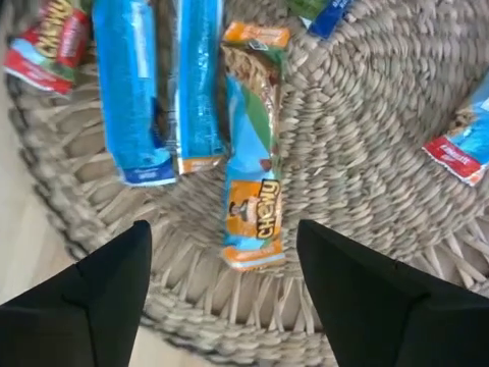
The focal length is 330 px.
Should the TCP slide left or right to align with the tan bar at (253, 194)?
Confirmed: right.
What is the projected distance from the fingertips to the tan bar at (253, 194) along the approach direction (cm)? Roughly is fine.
Around 7 cm to go.
